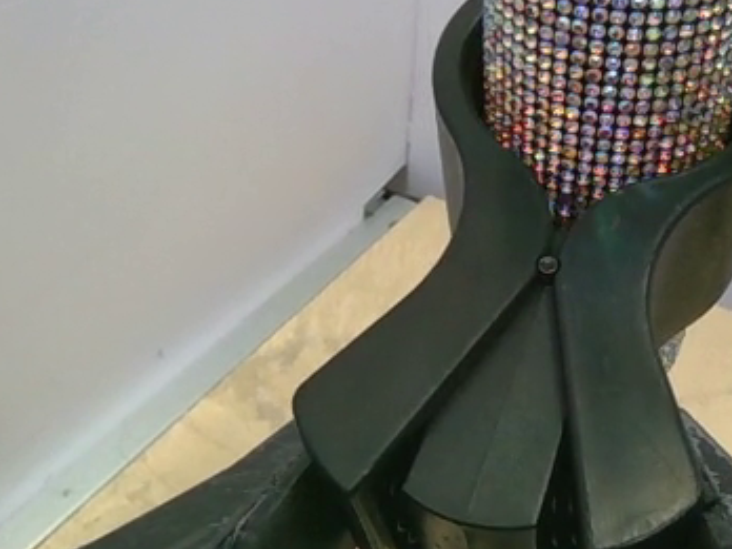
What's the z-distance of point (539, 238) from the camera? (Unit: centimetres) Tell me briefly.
In this image, the depth of point (539, 238) is roughly 11.4 cm.
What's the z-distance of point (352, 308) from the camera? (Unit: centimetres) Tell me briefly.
In this image, the depth of point (352, 308) is roughly 59.5 cm.
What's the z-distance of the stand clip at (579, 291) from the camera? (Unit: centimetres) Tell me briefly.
In this image, the depth of the stand clip at (579, 291) is roughly 10.8 cm.
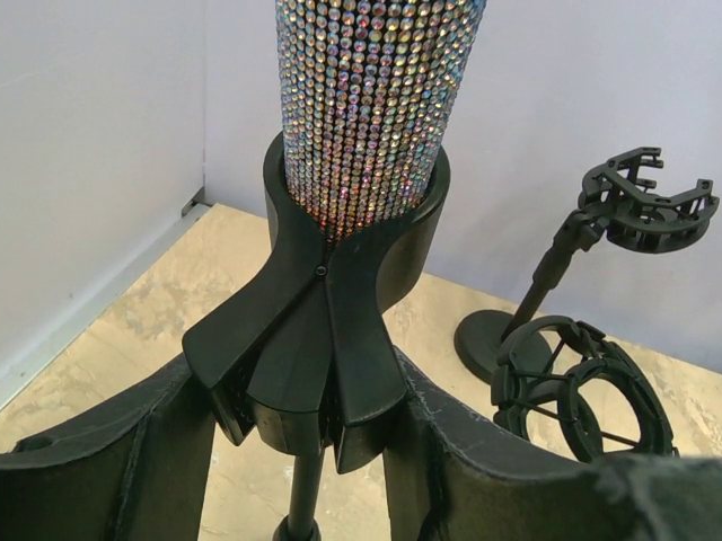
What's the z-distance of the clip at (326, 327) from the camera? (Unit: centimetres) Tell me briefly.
In this image, the depth of the clip at (326, 327) is roughly 10.4 cm.
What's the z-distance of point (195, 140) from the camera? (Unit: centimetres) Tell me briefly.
In this image, the depth of point (195, 140) is roughly 62.7 cm.
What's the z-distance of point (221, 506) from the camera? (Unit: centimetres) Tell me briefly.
In this image, the depth of point (221, 506) is roughly 4.5 cm.
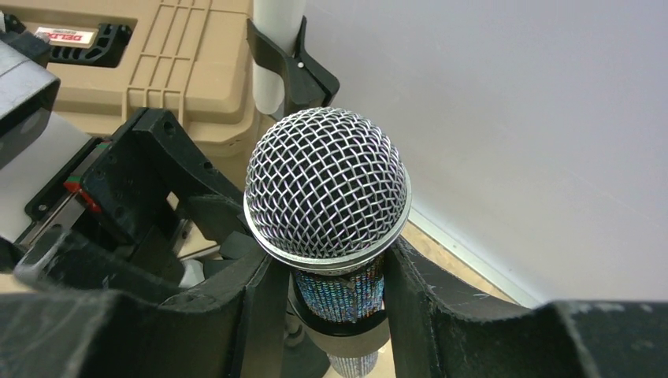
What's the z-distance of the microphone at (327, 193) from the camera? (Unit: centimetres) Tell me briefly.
In this image, the depth of the microphone at (327, 193) is roughly 9.2 cm.
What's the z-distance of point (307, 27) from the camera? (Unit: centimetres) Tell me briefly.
In this image, the depth of point (307, 27) is roughly 44.6 cm.
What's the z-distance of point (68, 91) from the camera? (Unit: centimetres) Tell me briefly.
In this image, the depth of point (68, 91) is roughly 33.5 cm.
